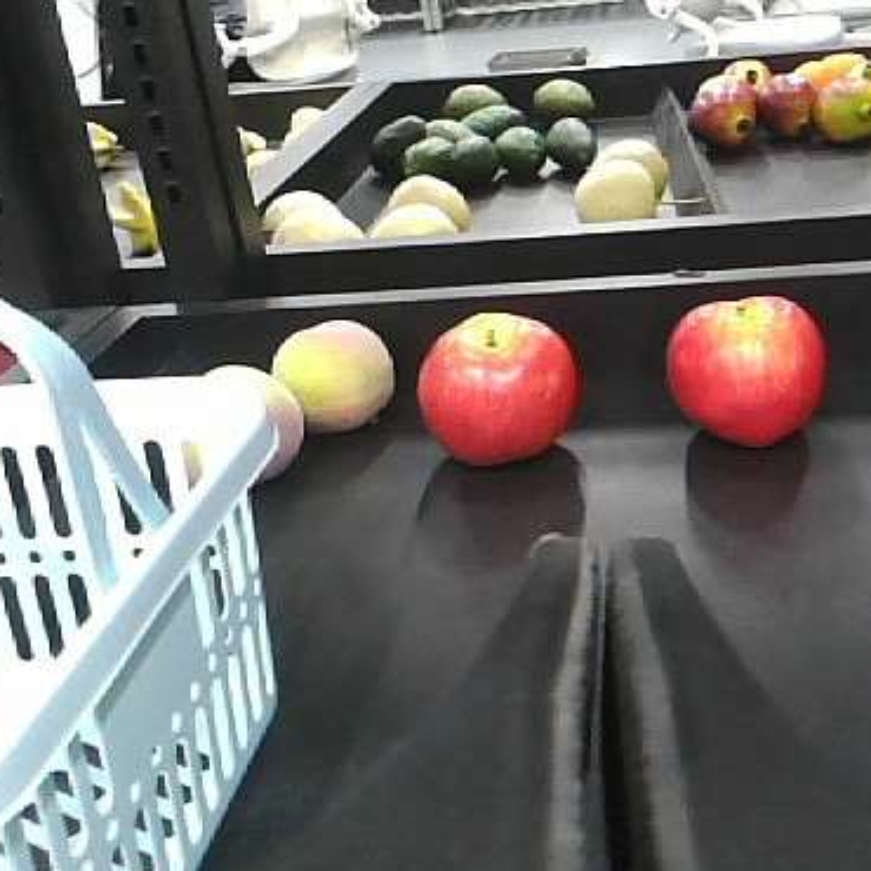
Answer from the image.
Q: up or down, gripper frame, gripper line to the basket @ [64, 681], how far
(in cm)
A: 13 cm down
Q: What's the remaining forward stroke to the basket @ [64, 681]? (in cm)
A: around 17 cm
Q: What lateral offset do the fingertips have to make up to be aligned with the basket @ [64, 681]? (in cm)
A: 15 cm to the left
